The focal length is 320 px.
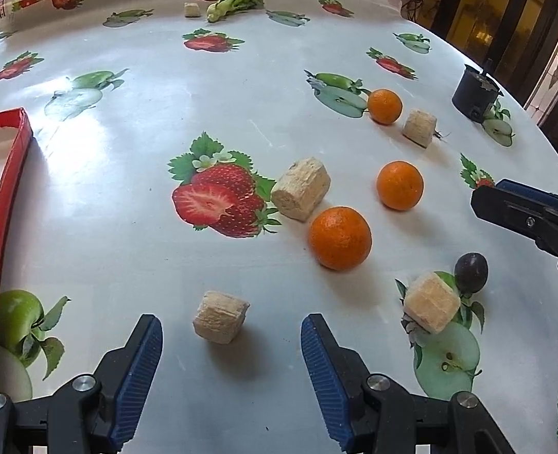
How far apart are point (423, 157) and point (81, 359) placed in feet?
1.024

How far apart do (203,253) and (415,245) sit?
145mm

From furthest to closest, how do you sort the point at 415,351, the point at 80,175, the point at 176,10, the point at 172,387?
the point at 176,10
the point at 80,175
the point at 415,351
the point at 172,387

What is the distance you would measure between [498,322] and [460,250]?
64 millimetres

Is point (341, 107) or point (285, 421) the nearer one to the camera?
point (285, 421)

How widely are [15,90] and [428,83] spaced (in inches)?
21.78

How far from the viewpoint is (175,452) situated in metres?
0.111

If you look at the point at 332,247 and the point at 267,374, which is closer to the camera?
the point at 267,374

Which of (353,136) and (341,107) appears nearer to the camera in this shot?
(353,136)

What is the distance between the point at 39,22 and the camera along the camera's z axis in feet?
1.206

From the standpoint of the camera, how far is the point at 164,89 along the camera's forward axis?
265 millimetres

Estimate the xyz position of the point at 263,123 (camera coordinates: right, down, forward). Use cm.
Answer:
(-1.1, -8.6, 25.5)

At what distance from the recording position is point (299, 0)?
529 mm

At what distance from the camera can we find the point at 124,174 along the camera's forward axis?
0.197 metres

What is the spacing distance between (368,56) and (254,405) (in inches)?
18.09

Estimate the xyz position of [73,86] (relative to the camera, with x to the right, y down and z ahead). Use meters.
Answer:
(-0.206, -0.150, 0.255)

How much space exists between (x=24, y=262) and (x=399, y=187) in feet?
0.819

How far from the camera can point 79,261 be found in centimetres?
15.5

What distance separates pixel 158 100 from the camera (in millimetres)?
254

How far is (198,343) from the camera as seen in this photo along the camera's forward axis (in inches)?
5.71

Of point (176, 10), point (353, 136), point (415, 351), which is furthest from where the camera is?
point (176, 10)

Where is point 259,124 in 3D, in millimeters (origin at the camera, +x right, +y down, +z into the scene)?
(-14, -84, 254)

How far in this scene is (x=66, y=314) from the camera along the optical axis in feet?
0.444
